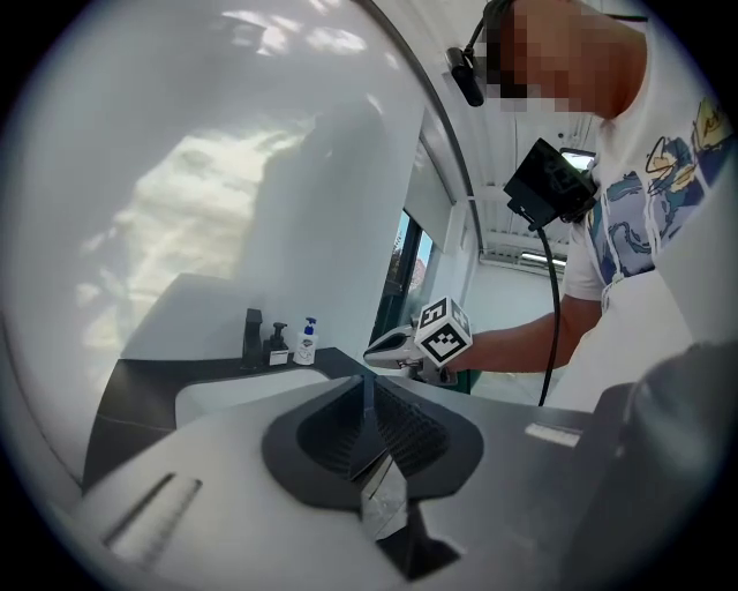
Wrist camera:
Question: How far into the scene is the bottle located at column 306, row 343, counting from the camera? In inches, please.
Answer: Roughly 22.3 inches.

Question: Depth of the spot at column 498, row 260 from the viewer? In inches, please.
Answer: Roughly 158.7 inches.

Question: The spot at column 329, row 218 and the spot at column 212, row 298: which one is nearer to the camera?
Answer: The spot at column 212, row 298.

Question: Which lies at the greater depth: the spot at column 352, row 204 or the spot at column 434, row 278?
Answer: The spot at column 434, row 278.

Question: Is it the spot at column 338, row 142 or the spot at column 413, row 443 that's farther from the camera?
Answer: The spot at column 338, row 142.

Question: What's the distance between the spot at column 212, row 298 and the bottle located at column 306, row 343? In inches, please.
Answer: Roughly 12.8 inches.

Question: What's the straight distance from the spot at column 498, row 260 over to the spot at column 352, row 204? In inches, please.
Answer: Roughly 192.7 inches.

